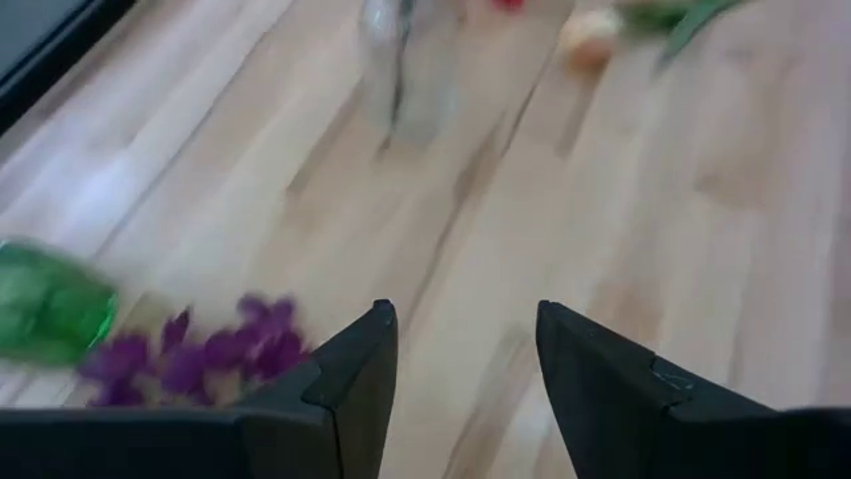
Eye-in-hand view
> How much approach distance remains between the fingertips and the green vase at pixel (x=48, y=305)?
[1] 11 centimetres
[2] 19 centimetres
1
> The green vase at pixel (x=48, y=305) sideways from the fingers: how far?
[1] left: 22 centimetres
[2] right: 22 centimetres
1
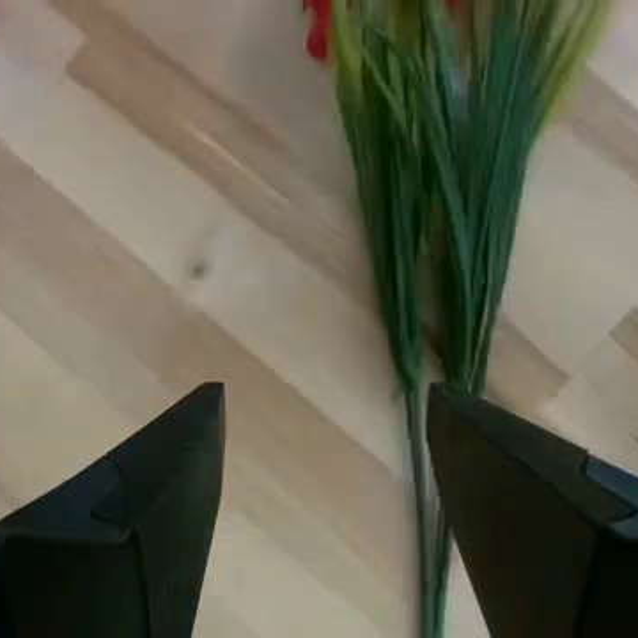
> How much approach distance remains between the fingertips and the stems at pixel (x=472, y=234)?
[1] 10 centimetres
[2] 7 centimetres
2
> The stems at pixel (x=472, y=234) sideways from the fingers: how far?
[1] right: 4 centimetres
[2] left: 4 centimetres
1
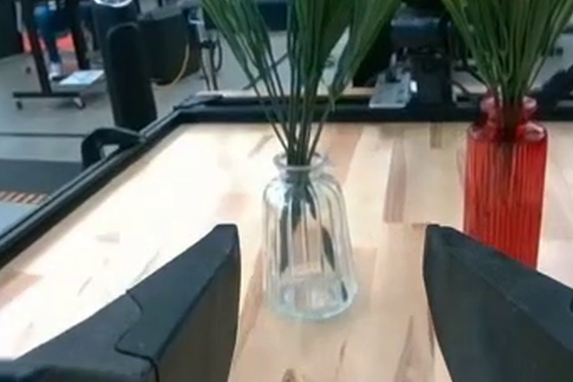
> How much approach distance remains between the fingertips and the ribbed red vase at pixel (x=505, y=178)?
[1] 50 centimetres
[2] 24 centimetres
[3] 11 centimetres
2
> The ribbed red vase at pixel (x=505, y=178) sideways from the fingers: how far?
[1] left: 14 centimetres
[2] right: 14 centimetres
2
